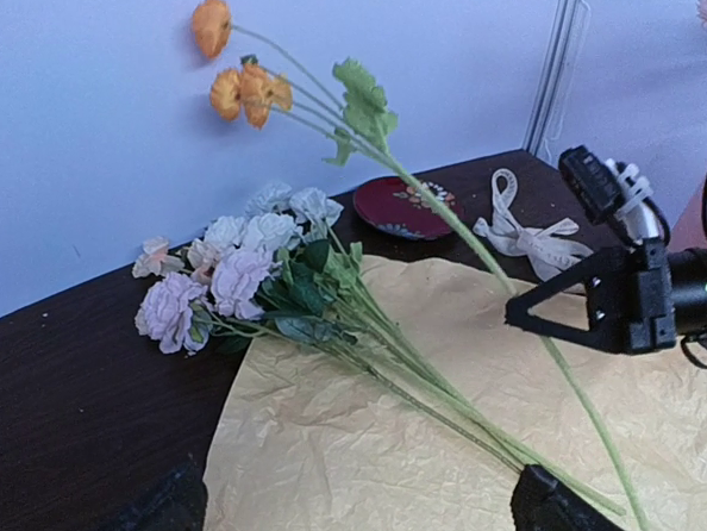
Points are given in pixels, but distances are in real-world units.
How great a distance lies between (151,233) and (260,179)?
16.0 centimetres

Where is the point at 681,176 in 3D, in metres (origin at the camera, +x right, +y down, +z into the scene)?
(0.605, -0.173, 0.559)

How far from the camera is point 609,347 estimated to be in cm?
20.6

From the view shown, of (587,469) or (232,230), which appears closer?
(587,469)

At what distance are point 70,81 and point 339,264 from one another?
35.2 cm

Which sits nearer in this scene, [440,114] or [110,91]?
[110,91]

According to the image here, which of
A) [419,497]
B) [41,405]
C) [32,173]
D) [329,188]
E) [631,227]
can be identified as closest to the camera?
[631,227]

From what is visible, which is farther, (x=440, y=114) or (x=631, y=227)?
(x=440, y=114)

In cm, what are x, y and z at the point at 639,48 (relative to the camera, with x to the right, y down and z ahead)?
(52.3, -40.8, 53.6)

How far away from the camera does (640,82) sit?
0.56 m

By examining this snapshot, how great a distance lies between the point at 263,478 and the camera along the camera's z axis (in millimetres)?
278

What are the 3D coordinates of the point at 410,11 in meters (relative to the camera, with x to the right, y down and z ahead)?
(0.078, -0.357, 0.483)

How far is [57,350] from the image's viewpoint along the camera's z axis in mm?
348

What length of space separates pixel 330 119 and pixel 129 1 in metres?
0.29

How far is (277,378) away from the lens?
0.35 meters

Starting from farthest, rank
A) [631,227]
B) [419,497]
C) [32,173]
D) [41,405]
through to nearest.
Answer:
1. [32,173]
2. [41,405]
3. [419,497]
4. [631,227]

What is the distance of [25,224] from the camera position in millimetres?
354

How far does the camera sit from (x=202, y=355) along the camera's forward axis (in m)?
0.36

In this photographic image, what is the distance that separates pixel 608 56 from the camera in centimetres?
59.8

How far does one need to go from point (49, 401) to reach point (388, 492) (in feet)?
1.09

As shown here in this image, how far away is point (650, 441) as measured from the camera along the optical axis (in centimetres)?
29.9

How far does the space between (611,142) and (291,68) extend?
630 mm
